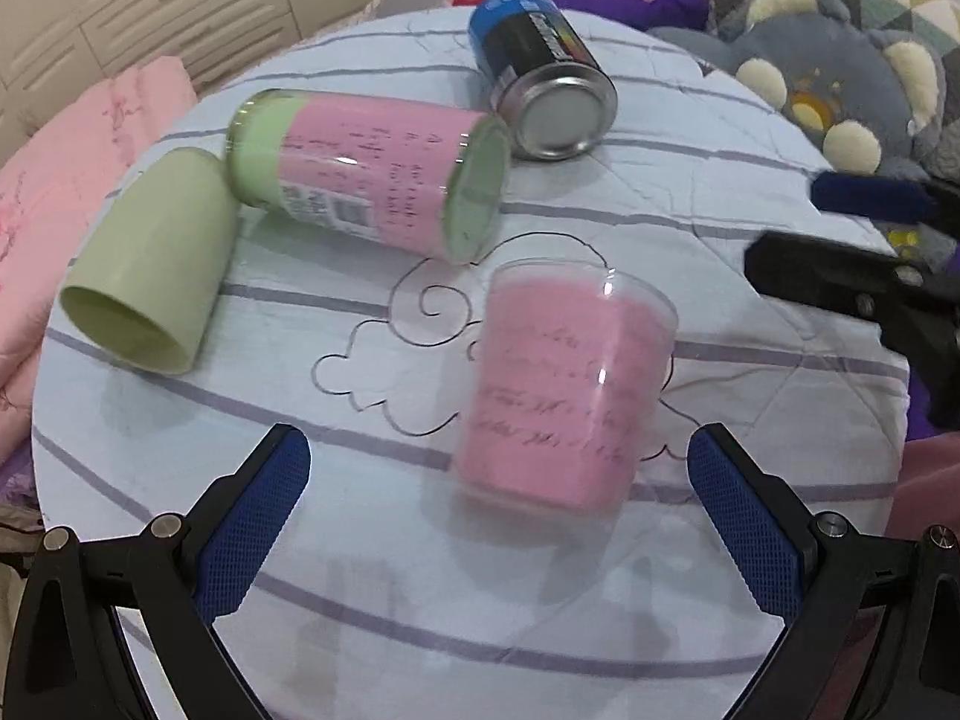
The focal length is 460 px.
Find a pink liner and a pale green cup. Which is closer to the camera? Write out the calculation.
Pink liner: pixel (566, 387), depth ≈ 11.8 cm
Pale green cup: pixel (149, 268), depth ≈ 15.3 cm
Comparison: 11.8 < 15.3
Closer to the camera: pink liner
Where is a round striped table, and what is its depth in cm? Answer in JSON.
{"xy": [432, 625], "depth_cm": 12.8}
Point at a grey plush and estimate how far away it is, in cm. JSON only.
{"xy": [841, 105], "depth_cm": 49.0}
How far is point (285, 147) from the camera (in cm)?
18.1
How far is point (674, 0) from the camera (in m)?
0.663
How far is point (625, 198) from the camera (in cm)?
22.3
